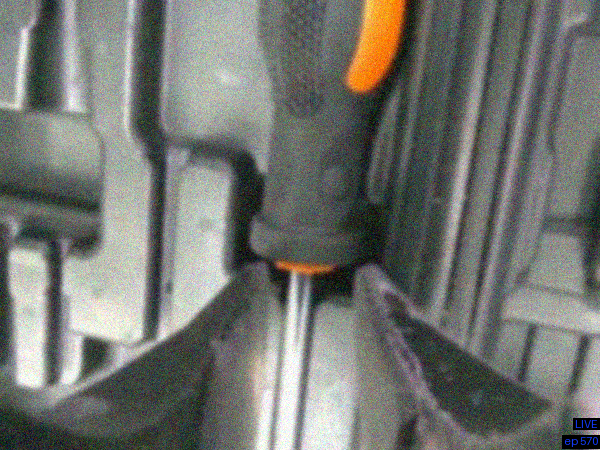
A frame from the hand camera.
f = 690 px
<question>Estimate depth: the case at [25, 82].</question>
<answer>Roughly 0.164 m</answer>
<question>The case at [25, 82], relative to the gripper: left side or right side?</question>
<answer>Left</answer>
